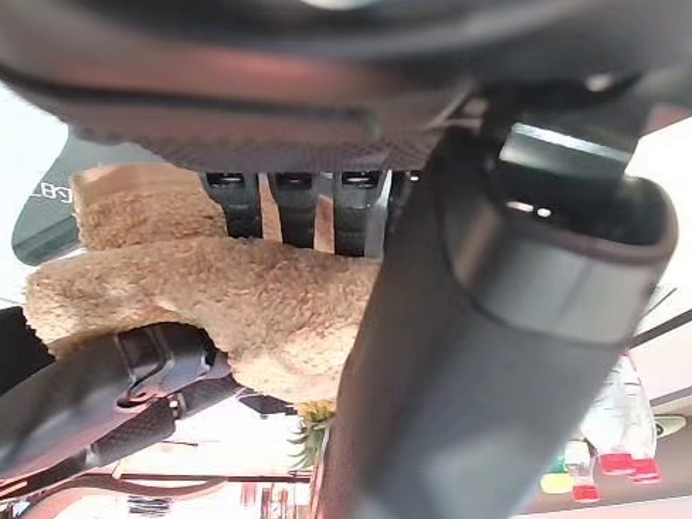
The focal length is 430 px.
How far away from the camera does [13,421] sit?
0.156m

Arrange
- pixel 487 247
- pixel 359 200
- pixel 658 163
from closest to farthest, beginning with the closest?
pixel 487 247 → pixel 359 200 → pixel 658 163

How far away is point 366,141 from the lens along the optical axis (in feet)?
0.246

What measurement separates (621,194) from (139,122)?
71 millimetres

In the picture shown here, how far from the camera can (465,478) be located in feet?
0.244

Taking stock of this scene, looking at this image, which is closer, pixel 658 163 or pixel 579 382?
pixel 579 382

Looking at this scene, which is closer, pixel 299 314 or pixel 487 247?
pixel 487 247

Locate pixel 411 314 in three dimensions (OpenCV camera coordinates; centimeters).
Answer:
(1.1, 0.9, 7.0)

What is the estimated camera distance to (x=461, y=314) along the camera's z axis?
6.3cm

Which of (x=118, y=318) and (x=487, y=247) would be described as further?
(x=118, y=318)

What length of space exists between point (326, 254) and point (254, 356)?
5.2 centimetres

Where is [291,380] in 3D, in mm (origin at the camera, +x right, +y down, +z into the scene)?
(-24, 53, 184)

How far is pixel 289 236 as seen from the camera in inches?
6.28

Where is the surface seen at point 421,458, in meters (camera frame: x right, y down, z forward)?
(0.013, 0.035, 0.075)

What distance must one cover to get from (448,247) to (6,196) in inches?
21.40

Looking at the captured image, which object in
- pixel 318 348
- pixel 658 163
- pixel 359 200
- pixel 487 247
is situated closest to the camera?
pixel 487 247

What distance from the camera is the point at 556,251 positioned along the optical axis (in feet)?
0.180

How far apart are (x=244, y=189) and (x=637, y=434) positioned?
1.836 feet

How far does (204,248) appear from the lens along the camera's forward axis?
0.165 metres

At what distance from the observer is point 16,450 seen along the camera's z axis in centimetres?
15.3

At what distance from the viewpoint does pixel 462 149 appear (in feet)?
0.209
